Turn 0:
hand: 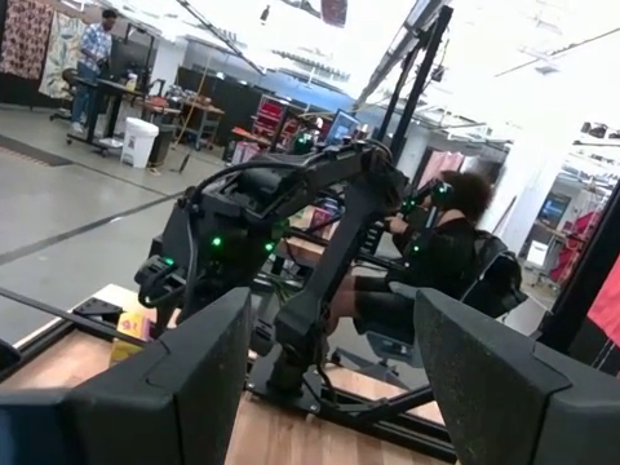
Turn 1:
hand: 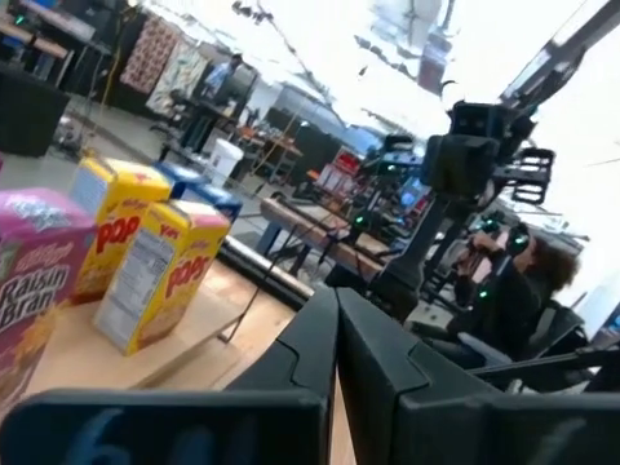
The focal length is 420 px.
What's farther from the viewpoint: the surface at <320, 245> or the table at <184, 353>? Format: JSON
{"answer": "surface at <320, 245>"}

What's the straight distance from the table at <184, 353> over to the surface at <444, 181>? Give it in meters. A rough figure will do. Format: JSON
{"answer_m": 0.3}

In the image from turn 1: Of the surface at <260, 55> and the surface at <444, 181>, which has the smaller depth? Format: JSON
{"answer": "surface at <444, 181>"}

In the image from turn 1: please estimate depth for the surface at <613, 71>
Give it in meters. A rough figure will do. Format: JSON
{"answer_m": 3.6}

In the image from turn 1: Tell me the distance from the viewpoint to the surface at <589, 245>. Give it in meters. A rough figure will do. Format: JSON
{"answer_m": 4.6}

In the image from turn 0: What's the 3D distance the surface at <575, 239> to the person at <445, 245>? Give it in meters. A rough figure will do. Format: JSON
{"answer_m": 3.9}

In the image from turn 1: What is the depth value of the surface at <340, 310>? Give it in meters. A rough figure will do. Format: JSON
{"answer_m": 0.1}

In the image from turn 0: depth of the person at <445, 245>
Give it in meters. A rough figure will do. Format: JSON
{"answer_m": 1.8}

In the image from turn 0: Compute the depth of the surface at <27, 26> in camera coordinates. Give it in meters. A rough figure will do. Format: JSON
{"answer_m": 4.9}

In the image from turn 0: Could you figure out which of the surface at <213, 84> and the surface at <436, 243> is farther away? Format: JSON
{"answer": "surface at <213, 84>"}

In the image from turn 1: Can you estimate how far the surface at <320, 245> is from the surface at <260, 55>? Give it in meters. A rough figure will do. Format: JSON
{"answer_m": 4.4}

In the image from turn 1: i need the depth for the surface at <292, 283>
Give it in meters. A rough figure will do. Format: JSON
{"answer_m": 0.9}

